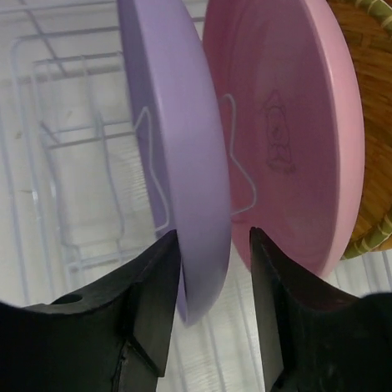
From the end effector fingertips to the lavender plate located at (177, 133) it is 6 cm.
